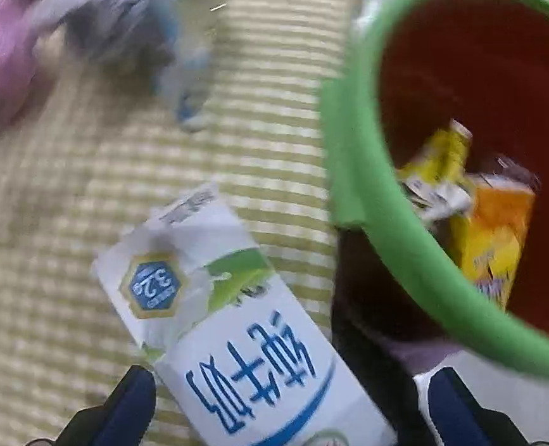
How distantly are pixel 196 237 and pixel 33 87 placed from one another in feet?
0.49

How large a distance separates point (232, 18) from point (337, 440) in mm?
227

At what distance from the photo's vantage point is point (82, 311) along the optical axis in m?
0.15

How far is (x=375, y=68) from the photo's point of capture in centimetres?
16.7

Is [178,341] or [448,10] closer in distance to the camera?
[178,341]

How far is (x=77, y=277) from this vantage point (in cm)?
15.9

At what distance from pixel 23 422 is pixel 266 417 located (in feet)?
0.38

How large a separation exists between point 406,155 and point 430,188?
6.3cm

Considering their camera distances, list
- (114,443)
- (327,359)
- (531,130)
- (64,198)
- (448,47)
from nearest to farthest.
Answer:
(114,443)
(327,359)
(64,198)
(448,47)
(531,130)

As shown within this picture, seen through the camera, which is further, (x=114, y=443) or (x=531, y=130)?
(x=531, y=130)

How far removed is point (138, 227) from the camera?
0.548 feet

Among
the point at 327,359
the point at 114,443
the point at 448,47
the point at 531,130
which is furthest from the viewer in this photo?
the point at 531,130

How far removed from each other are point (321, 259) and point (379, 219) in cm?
3.0

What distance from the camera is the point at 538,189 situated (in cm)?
29.0

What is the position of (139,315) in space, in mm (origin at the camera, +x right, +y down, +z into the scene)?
(-57, 38, 154)

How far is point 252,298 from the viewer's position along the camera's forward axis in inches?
6.16

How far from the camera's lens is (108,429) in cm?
7.9

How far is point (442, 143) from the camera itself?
0.31 m

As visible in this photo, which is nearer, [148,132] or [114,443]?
[114,443]

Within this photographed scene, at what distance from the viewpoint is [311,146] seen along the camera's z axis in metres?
0.18

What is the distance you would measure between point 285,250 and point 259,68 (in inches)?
3.91

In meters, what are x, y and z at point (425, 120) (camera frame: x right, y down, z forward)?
(0.126, -0.089, 0.307)

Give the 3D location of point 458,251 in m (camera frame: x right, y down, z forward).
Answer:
(0.138, 0.019, 0.271)
